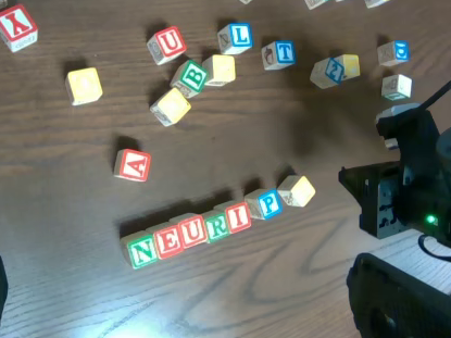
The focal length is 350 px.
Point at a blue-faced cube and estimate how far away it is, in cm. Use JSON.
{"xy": [235, 39], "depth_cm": 43.6}
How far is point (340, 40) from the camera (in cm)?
54.5
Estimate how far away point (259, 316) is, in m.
0.455
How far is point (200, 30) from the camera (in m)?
0.454
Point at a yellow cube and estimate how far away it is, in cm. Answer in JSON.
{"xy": [83, 85], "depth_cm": 36.4}
